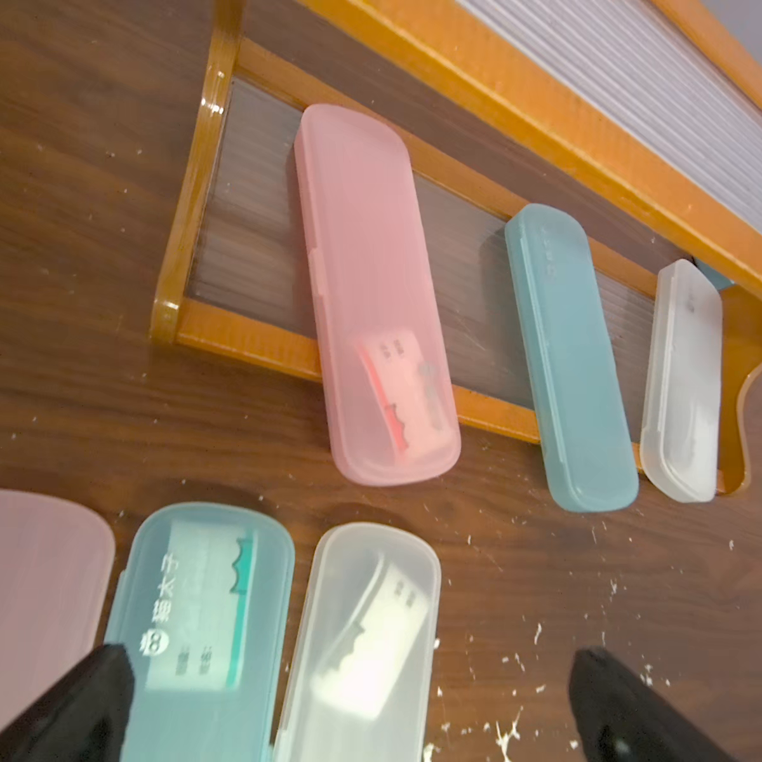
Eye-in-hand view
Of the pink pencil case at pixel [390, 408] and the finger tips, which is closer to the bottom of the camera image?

The finger tips

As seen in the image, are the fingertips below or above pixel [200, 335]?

Below

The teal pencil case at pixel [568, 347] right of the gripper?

Yes

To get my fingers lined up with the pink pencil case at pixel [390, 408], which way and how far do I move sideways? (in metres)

0.015 metres to the right

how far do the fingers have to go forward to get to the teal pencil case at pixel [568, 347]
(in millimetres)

237 millimetres

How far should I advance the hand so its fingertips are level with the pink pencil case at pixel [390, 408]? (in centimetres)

14.6 centimetres

